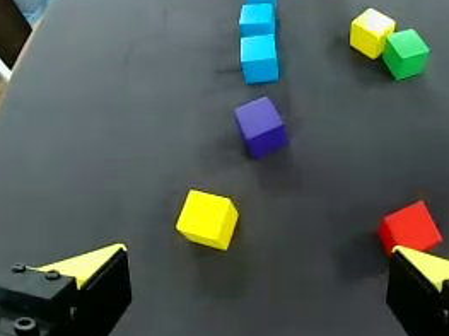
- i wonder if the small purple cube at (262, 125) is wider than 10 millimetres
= Yes.
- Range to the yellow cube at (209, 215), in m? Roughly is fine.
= 0.23
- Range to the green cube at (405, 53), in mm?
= 285
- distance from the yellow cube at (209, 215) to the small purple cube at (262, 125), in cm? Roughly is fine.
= 8
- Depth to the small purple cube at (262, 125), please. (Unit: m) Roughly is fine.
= 0.27
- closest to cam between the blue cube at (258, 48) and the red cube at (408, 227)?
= red cube
